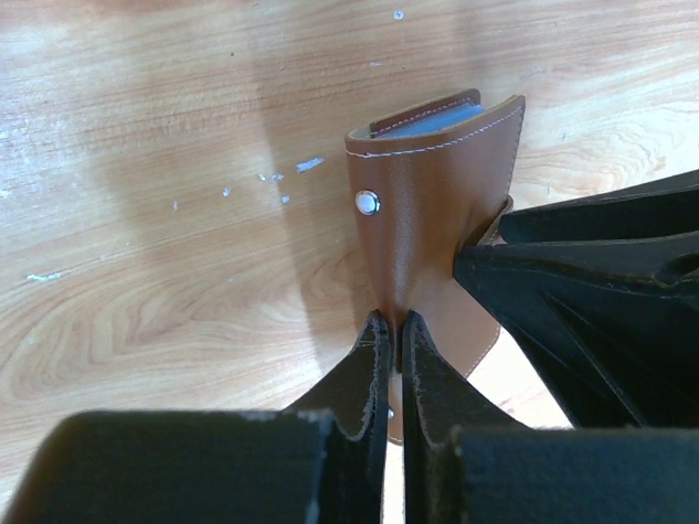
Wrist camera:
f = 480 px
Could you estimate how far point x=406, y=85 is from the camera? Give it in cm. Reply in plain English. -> Seen from the camera, point x=406, y=85 lies at a depth of 15.7 centimeters.
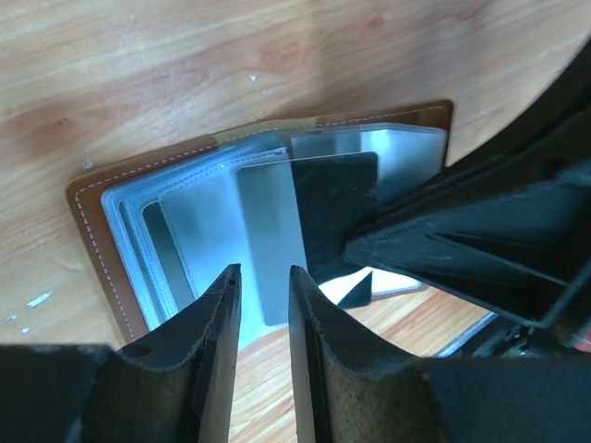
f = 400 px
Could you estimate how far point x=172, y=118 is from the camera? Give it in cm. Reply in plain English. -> Seen from the camera, point x=172, y=118 lies at a depth of 14.2 centimeters.
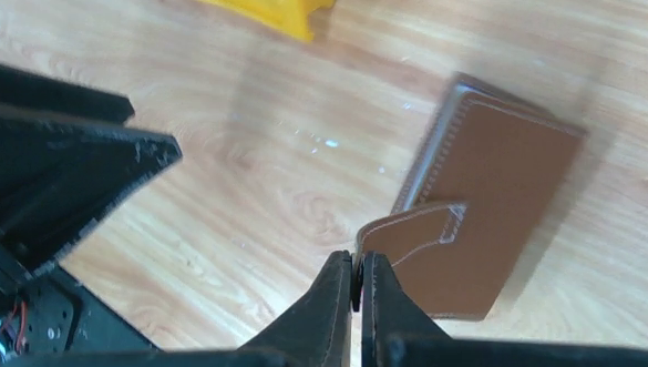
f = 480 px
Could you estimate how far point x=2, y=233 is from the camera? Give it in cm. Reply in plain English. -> Seen from the camera, point x=2, y=233 lies at a depth of 17.5 centimeters.
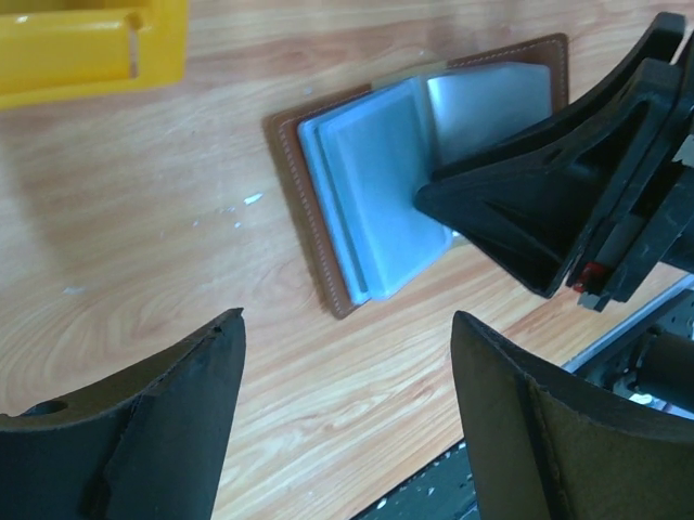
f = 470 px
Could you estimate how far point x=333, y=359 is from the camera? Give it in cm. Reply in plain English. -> Seen from the camera, point x=333, y=359 lies at a depth of 25.4 centimeters.
